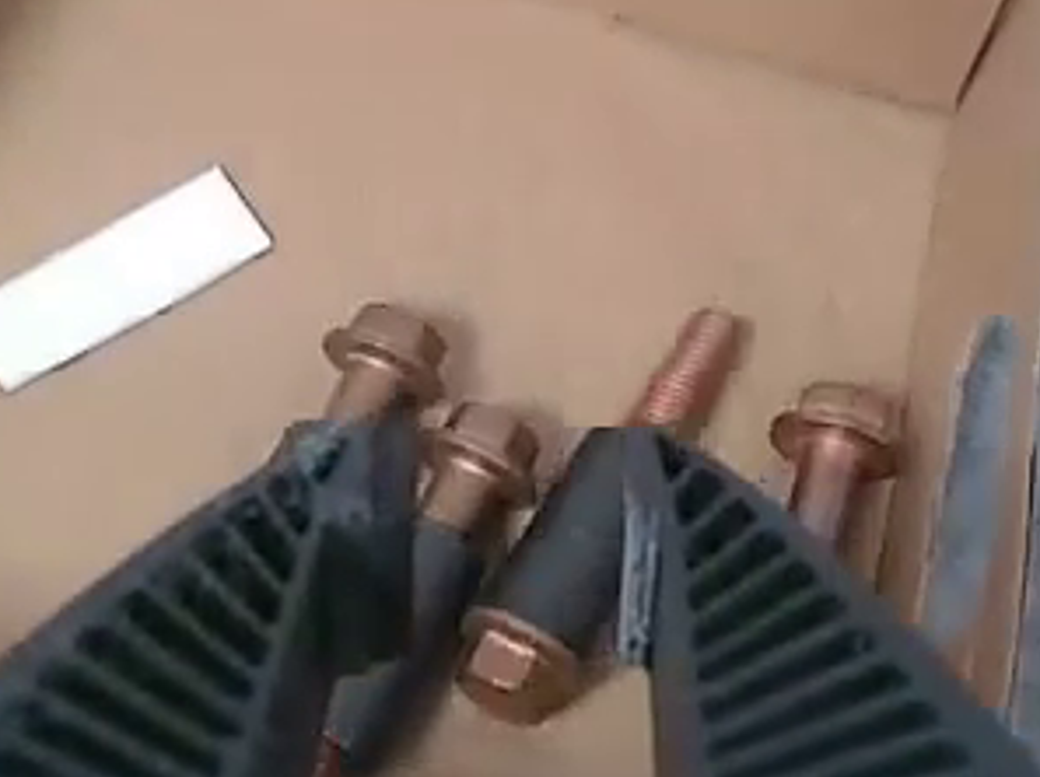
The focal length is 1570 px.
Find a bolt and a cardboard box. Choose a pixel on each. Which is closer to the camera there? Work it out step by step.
Bolt: at (838, 432), depth ≈ 24.8 cm
Cardboard box: at (572, 26), depth ≈ 30.2 cm
Comparison: 24.8 < 30.2
Answer: bolt
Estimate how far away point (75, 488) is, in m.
0.247
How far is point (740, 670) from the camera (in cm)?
10.3
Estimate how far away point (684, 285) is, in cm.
27.5
